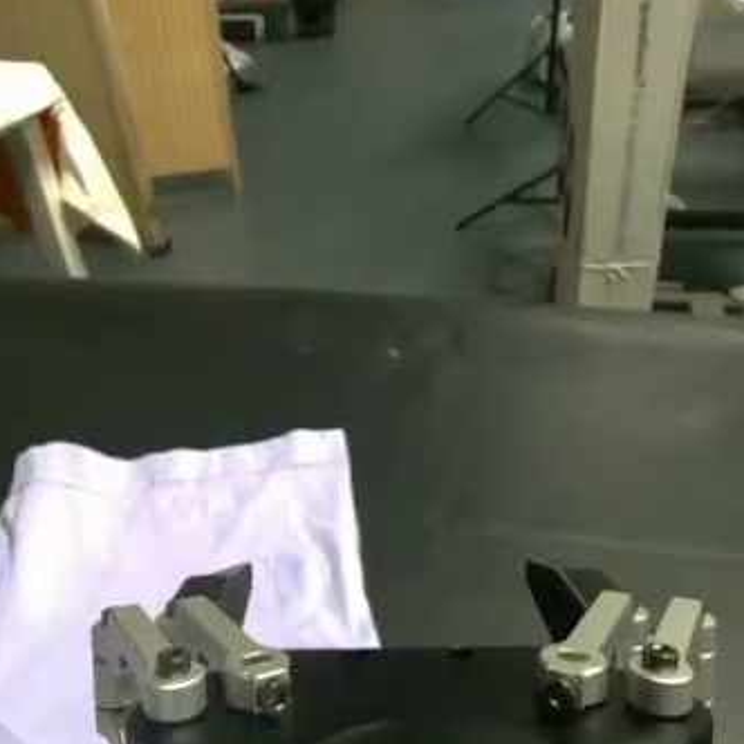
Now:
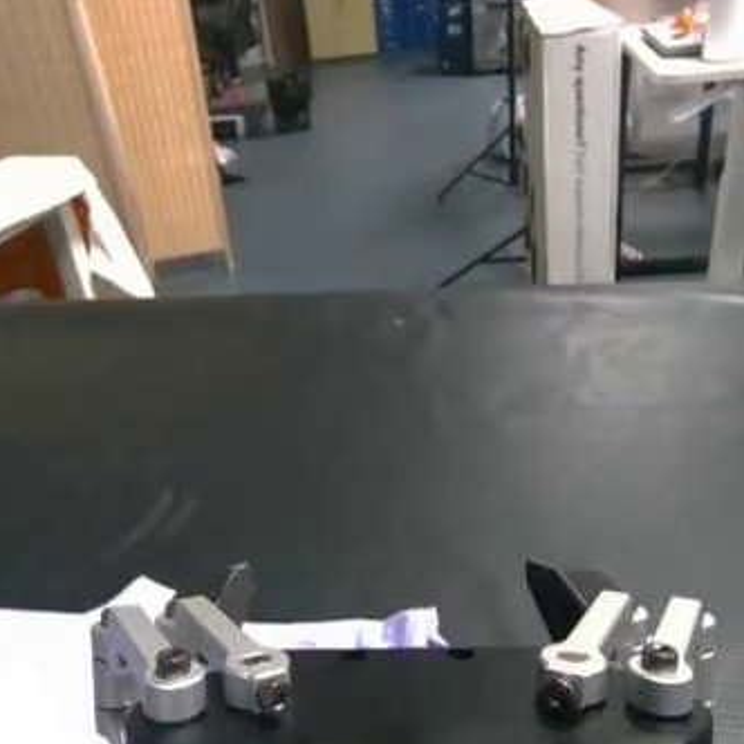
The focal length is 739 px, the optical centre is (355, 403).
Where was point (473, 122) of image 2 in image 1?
[511, 38]
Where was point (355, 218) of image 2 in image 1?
[374, 140]
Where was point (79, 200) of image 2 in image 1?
[46, 116]
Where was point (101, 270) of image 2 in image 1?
[73, 198]
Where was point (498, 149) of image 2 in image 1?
[535, 71]
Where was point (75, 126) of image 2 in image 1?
[64, 19]
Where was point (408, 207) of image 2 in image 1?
[433, 131]
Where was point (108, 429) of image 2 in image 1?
out of view
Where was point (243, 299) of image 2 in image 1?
[191, 294]
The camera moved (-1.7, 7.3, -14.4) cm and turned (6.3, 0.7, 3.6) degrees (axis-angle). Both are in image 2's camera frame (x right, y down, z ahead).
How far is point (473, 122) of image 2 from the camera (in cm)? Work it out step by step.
Match in image 1: (511, 38)
Lens distortion: small
With the camera's turn undone = (511, 38) rotated by (-6.3, -0.7, -3.6) degrees = (475, 127)
Disparity in y = 127 − 122 = 5 px, too small to triangulate
Estimated depth ≈ 440.5 cm
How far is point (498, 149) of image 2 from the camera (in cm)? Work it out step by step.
Match in image 1: (535, 71)
Lens distortion: small
With the camera's turn undone = (535, 71) rotated by (-6.3, -0.7, -3.6) degrees = (500, 155)
Disparity in y = 155 − 149 = 6 px, too small to triangulate
Estimated depth ≈ 368.9 cm
